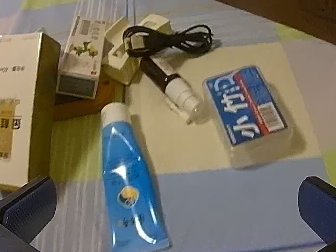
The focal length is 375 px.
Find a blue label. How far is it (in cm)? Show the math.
Pixel: (251, 111)
Endpoints: (219, 116), (271, 93)
Apparent size = √((271 − 219)² + (116 − 93)²) = 57 px
Real size ≈ 4.8 cm
Distance from the camera = focal length × real size / apparent size = 375 × 4.8 / 57 = 31.6 cm
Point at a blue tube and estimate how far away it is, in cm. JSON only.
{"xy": [129, 175], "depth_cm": 30.4}
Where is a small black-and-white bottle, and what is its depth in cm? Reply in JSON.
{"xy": [173, 84], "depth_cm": 34.8}
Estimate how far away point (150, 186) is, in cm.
29.6
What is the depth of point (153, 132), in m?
0.341
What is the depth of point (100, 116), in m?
0.366
